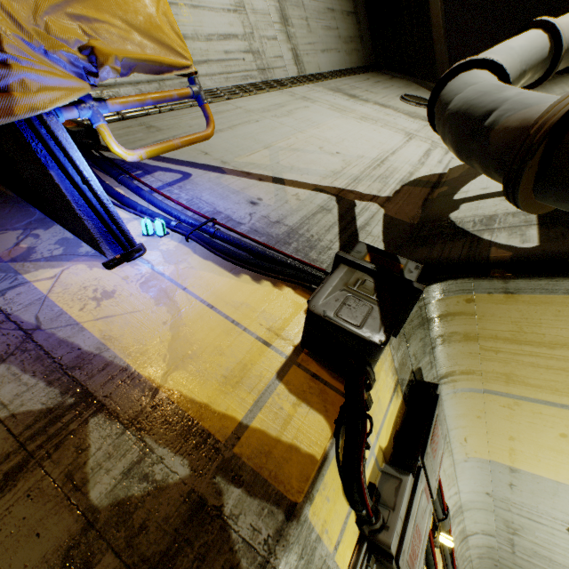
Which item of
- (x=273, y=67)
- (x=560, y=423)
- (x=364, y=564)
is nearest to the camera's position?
(x=364, y=564)

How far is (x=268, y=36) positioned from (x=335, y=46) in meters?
3.24

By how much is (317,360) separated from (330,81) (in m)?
8.13

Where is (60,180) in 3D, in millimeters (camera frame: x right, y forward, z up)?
(-1351, 1719, 626)

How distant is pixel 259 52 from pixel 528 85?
488 centimetres

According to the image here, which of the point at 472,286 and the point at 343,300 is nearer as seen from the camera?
the point at 343,300

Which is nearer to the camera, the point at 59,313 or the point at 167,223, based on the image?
the point at 59,313

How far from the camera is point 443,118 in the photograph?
7.41ft

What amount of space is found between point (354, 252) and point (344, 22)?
33.9 feet

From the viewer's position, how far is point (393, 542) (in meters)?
1.48

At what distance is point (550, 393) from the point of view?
220 cm

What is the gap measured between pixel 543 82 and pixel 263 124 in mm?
3394

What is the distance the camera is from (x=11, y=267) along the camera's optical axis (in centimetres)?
178

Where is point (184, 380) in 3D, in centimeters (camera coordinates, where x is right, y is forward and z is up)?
(-51, 146, -49)

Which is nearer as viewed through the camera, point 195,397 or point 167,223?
point 195,397

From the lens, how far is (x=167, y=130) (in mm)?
3621

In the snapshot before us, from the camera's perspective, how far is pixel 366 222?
9.17 ft

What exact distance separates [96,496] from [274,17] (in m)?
8.38

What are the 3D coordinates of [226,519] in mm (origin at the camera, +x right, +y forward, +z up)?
(-227, 1107, -915)

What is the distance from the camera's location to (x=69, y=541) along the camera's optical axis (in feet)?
3.29

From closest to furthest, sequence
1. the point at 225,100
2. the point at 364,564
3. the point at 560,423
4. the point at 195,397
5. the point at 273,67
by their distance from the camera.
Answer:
the point at 195,397, the point at 364,564, the point at 560,423, the point at 225,100, the point at 273,67

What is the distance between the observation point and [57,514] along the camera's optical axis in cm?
105

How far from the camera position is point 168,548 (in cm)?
103
